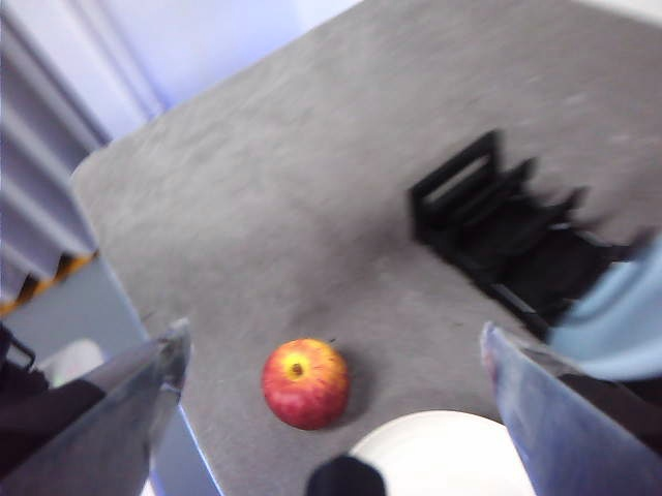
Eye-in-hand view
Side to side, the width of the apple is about 7.3 cm.
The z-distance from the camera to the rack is 46.8 cm.
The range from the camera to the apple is 37.6 cm.
